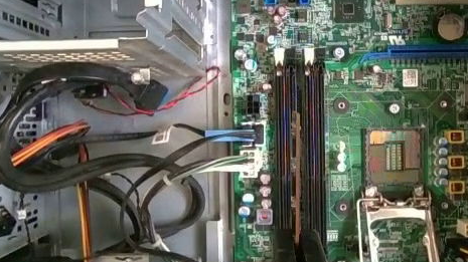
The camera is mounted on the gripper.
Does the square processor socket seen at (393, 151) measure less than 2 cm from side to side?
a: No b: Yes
a: No
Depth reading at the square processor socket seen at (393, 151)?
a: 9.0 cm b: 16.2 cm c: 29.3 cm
c: 29.3 cm
